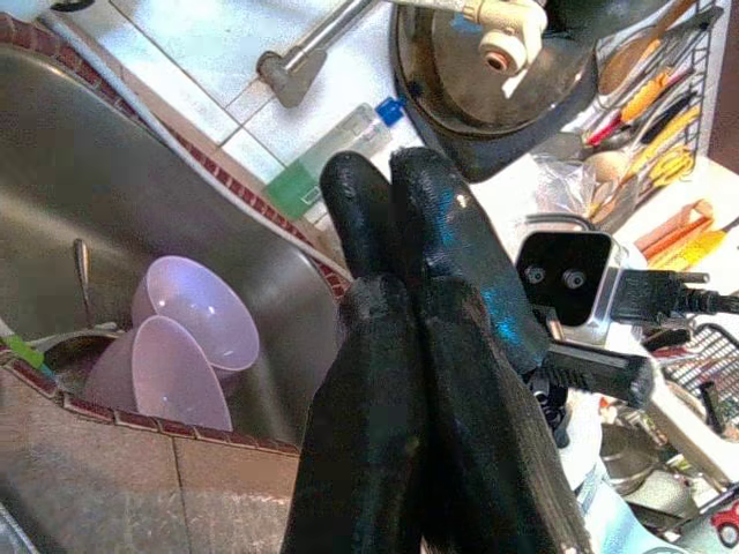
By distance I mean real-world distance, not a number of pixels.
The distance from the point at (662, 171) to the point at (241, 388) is 85.8 cm.
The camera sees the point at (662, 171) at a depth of 88.7 cm.
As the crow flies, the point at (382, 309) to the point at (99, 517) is 13.1 cm.
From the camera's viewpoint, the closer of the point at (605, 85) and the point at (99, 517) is the point at (99, 517).
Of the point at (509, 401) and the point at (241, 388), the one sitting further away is the point at (241, 388).
